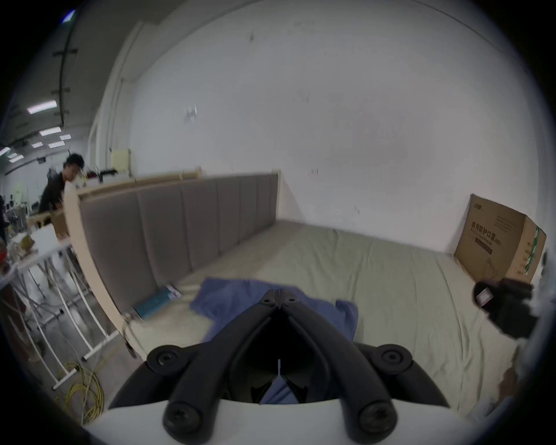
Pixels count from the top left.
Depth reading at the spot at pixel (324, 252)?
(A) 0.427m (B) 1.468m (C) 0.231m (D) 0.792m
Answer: D
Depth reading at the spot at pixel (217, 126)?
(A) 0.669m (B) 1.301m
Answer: B
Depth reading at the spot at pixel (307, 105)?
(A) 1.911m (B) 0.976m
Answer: B
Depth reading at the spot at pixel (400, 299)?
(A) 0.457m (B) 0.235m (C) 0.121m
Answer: A
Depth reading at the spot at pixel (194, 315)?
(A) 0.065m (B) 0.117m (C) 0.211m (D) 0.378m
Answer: D
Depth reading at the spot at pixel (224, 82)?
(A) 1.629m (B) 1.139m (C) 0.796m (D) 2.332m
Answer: B
